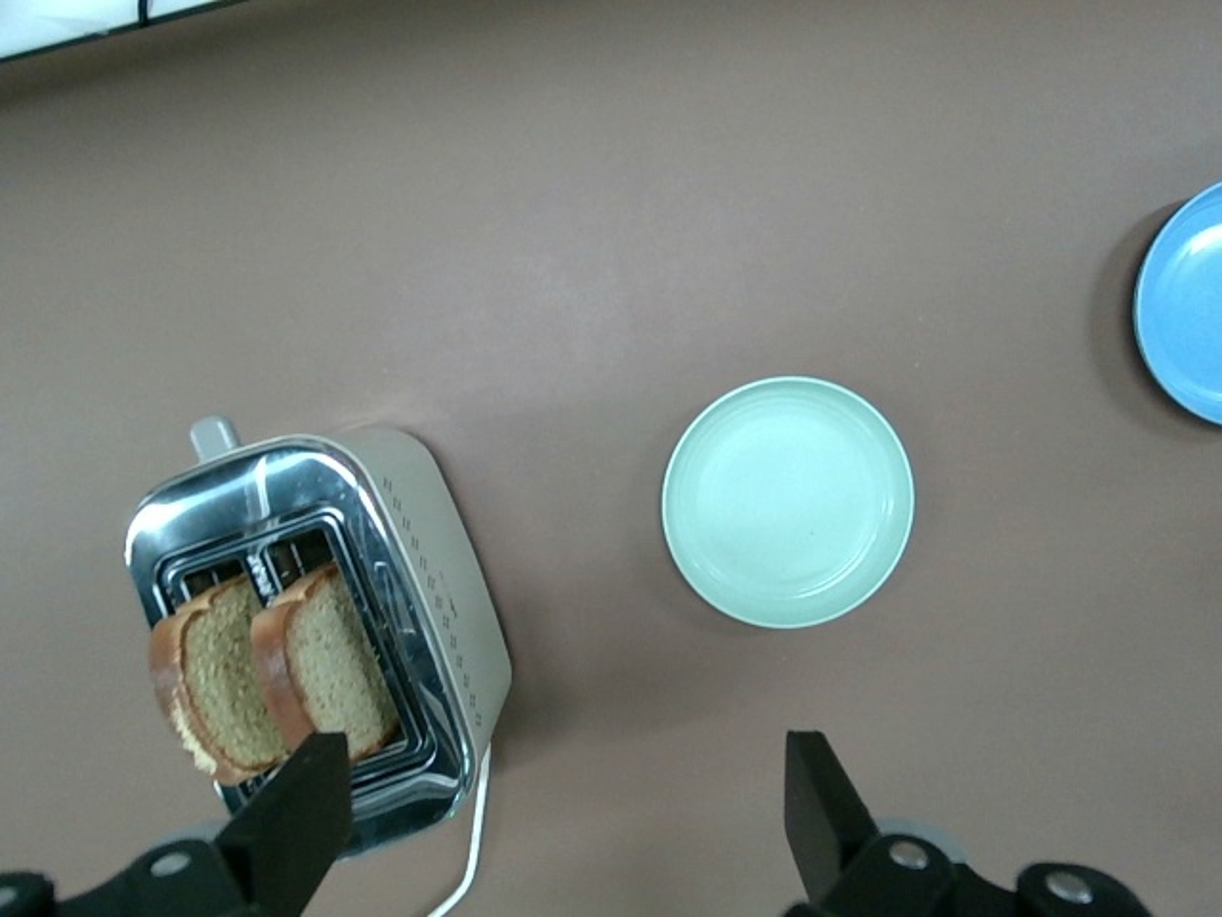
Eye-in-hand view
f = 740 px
Input: How wide should I open the fingers to get around the green plate near x=787, y=491? Measure in mm. A rough figure will do.
Output: 199 mm
Input: Tell me how far into the scene the toaster sits, measured from the camera. Measure in mm. A rough figure will do.
Output: 416 mm
Input: i need the depth for the blue plate near x=1177, y=310
Measure in mm. A rough figure will do.
Output: 580 mm
Input: Seen from the camera, which is farther off, the green plate near x=787, y=491 or the bread slice near x=201, y=667?
Output: the green plate
